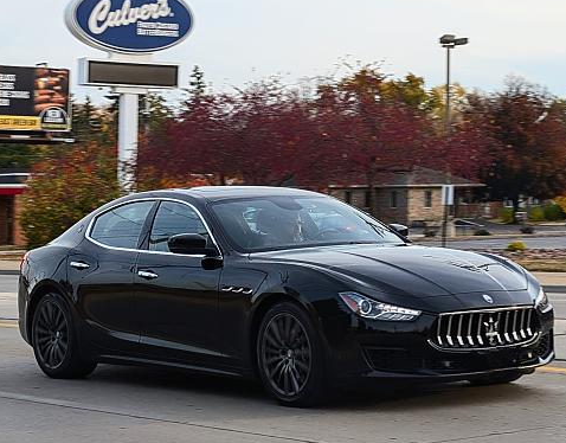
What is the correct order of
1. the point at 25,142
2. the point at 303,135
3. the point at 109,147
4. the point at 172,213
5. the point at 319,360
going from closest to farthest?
the point at 319,360 < the point at 172,213 < the point at 303,135 < the point at 109,147 < the point at 25,142

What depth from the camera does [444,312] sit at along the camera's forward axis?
8699 millimetres

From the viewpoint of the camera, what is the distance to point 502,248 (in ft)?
164

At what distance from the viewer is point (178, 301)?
10046 mm

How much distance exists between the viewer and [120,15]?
49.4 m

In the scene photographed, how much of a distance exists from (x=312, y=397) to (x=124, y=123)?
137 feet

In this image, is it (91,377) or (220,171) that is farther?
(220,171)

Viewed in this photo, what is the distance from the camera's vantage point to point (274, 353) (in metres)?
9.25

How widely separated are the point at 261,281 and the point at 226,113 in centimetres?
3779

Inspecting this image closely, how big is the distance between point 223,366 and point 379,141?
39.1m

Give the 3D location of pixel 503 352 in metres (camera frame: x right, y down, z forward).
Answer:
(1.45, 0.86, 8.92)

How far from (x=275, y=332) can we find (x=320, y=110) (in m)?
39.1

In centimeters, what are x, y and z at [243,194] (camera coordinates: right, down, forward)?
(-30, -20, 1045)

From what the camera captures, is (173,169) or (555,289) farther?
(173,169)

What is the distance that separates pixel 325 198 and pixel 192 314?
1543 millimetres

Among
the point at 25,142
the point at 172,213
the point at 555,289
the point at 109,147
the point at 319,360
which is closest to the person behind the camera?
the point at 319,360

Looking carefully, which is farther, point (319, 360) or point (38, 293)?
point (38, 293)

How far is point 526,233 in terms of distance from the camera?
69.9 metres

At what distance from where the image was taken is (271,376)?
929cm

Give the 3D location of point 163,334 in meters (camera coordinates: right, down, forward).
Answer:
(-0.89, 0.85, 10.20)

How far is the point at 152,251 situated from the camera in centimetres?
1048

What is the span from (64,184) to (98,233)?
131 ft

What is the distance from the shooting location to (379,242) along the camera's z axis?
10154mm
